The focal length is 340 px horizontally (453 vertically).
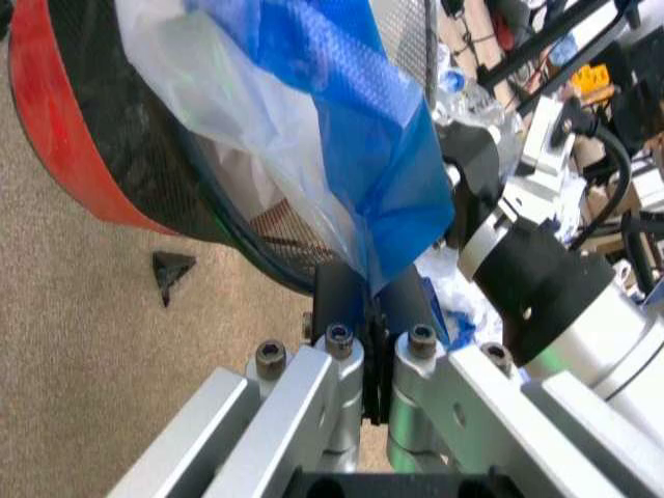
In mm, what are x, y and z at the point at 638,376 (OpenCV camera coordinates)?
(168, 50, 182)

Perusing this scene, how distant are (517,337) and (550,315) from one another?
0.080 ft

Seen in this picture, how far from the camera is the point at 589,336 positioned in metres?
0.190

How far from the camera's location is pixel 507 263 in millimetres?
223

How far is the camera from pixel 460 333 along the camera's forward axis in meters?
0.765

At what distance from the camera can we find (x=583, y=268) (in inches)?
7.98

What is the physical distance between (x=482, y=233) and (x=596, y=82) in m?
4.437

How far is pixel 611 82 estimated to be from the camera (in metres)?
3.472

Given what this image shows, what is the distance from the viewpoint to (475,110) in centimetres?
108.4

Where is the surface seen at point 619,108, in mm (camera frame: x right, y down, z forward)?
(2599, -973, 2997)

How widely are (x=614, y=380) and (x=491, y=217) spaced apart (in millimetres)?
96

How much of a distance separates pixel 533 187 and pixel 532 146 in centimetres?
2.1

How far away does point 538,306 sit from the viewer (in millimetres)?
209

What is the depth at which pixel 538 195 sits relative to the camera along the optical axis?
8.82 inches

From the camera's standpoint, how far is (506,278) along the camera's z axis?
0.224 metres

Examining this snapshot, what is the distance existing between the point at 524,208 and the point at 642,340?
3.24 inches

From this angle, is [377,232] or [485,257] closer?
[377,232]

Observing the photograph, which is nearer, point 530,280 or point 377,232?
point 377,232

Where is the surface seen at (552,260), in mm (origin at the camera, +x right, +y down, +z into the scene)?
(140, 4, 211)

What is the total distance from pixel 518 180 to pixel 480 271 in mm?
53
